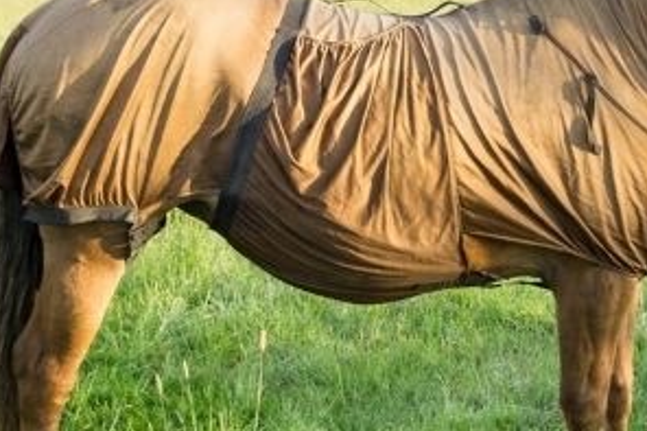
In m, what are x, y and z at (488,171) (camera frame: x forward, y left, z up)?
(3.28, -0.47, 0.12)

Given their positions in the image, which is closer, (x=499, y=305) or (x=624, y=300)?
(x=624, y=300)

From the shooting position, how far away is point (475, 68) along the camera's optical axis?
3.33 m

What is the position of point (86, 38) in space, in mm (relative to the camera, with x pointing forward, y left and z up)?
(3269, 646, 485)

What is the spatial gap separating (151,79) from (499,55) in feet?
3.24

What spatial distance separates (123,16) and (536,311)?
10.1ft

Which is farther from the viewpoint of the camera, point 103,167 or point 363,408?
point 363,408

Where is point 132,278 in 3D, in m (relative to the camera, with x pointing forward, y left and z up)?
(6.06, 0.97, -0.32)

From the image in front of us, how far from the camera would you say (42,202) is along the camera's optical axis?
3.36 m

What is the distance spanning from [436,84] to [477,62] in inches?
6.1

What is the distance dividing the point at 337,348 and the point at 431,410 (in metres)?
0.78

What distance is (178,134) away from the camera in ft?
10.7

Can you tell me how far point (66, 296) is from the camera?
3.46 meters

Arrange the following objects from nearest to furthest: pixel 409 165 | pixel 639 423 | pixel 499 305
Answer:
pixel 409 165
pixel 639 423
pixel 499 305

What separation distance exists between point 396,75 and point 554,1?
578 millimetres

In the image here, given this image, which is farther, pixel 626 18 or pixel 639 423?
pixel 639 423

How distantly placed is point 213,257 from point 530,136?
11.2 feet

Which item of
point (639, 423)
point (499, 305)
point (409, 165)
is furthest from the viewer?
point (499, 305)

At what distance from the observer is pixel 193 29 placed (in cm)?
326

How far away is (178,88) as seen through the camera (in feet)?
10.6

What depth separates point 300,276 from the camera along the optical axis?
3510mm

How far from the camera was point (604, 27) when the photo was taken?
11.2ft

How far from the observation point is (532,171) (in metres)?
3.27
